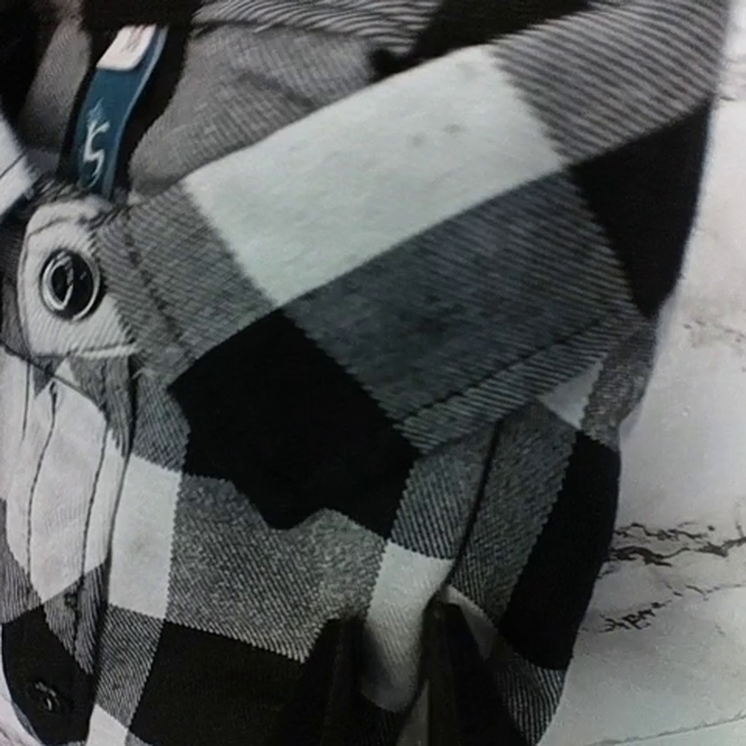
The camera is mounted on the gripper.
Q1. Camera distance of the small blue label @ (112, 97) in centimetres? Answer in a sentence.
A1. The image puts the small blue label @ (112, 97) at a depth of 7.6 centimetres.

Q2. What is the remaining forward travel for the fingers to reach the dark button @ (70, 280) in centimetres? Answer in a sentence.
A2. Measured along the approach axis, the fingertips are short of the dark button @ (70, 280) by 1.3 centimetres.

Q3. The dark button @ (70, 280), left of the hand or right of it? Answer in a sentence.
A3. For alignment with the dark button @ (70, 280), the direction of travel is left.

